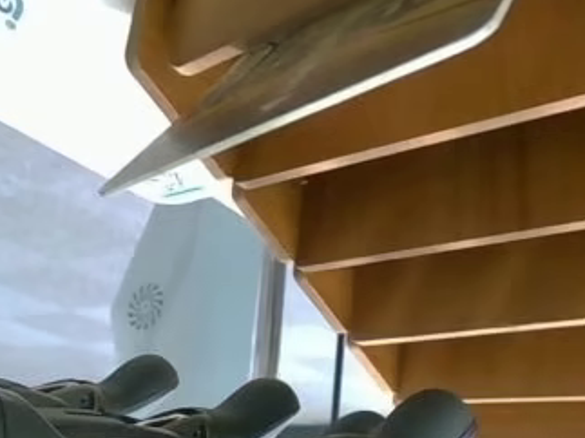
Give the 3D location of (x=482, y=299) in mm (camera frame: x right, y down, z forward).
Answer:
(42, 18, 176)

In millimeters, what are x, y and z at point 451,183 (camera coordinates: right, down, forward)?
(32, -7, 164)

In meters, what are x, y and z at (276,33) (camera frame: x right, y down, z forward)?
(-0.003, -0.032, 0.135)

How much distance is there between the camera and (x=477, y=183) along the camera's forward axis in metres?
0.16

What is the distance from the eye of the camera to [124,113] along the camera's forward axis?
0.24 meters

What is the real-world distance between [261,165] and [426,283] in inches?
2.05

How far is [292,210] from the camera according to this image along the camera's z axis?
0.18 metres

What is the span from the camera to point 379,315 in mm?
190

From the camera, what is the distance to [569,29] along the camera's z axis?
13.0 cm

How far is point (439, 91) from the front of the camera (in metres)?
0.14

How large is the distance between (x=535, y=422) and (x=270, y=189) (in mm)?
96

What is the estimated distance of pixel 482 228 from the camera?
0.16 metres

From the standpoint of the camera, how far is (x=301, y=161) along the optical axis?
15.6 cm

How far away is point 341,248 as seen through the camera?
6.84 inches
